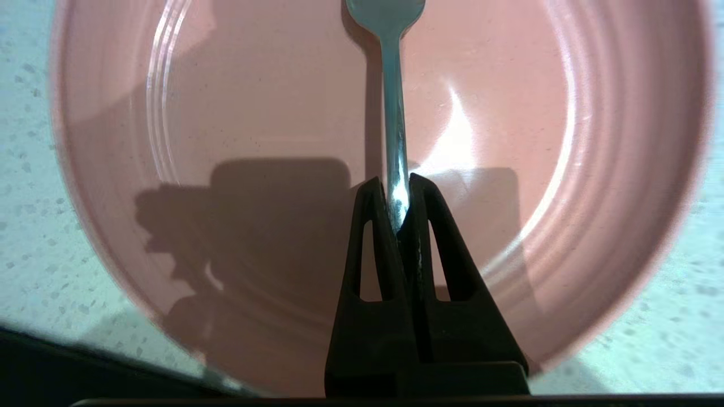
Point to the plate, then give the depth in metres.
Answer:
(254, 113), 0.124 metres

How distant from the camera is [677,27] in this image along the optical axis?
0.110 metres

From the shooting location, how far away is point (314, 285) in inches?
5.09

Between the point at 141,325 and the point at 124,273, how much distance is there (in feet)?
0.137

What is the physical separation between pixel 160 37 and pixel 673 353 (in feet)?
0.707

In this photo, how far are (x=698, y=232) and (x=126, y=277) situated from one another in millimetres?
196

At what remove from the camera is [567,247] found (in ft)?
0.410

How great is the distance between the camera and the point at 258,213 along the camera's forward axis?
127mm

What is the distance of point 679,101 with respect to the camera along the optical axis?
0.112m

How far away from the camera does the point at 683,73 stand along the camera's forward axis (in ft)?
0.362

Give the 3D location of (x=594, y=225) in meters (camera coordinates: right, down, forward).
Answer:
(0.078, 0.005, 0.123)

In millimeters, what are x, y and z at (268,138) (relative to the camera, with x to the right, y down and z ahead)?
(-33, -24, 125)

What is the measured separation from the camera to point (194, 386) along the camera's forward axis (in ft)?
0.449

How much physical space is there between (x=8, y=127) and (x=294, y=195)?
0.353ft

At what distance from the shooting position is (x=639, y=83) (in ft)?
0.384

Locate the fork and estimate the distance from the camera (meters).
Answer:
[391, 96], 0.118 meters
